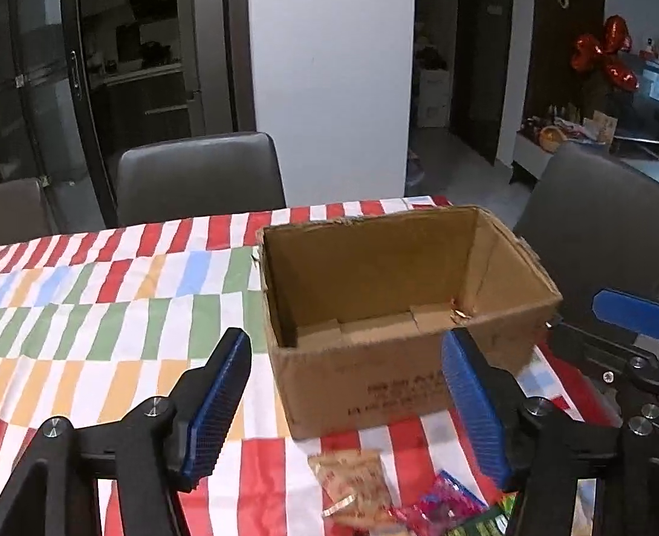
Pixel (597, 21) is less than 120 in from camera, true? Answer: yes
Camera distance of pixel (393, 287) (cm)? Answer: approximately 41.5 cm
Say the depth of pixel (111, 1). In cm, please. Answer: approximately 230.5 cm
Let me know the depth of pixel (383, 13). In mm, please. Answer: approximately 1088 mm
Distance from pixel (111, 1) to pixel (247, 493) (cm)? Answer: approximately 381.8 cm
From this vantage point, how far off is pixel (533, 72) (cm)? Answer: approximately 192.7 cm
